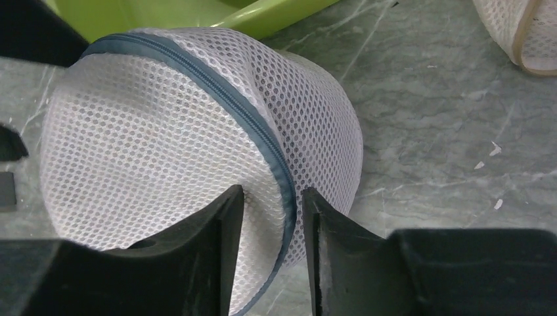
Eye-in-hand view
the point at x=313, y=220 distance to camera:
10.0 cm
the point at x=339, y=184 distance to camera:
18.0 cm
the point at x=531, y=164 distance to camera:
20.6 cm
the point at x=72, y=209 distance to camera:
16.3 cm
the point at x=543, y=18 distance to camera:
18.2 cm
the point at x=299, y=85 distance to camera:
15.8 cm
